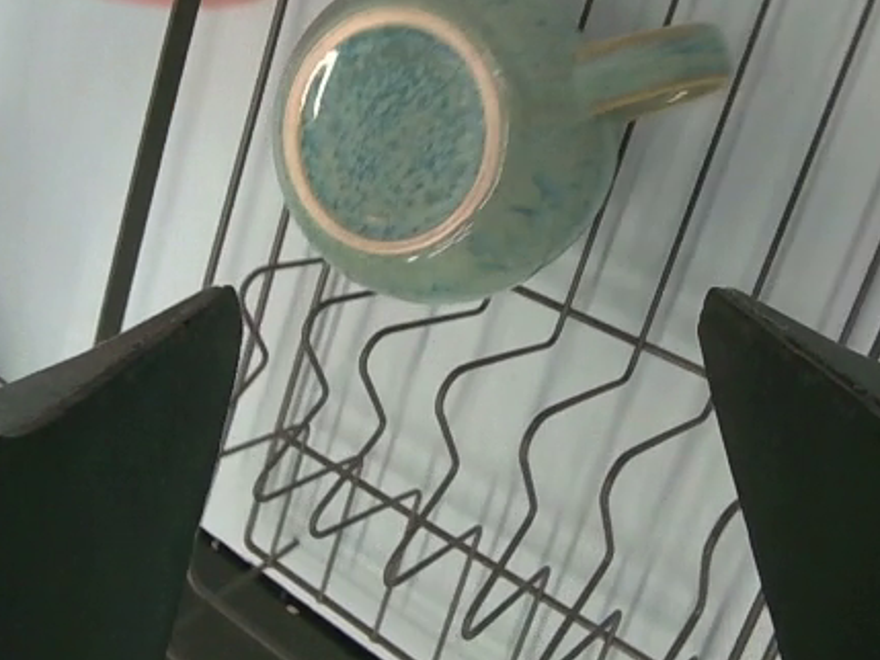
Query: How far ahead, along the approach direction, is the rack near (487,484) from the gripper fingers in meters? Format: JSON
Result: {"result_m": 0.043}
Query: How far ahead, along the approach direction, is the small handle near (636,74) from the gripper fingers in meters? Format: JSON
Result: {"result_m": 0.088}
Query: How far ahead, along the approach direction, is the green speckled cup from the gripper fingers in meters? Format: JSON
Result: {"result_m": 0.080}
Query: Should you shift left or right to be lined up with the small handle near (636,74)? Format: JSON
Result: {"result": "right"}
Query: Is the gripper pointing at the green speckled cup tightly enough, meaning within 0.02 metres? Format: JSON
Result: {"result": false}
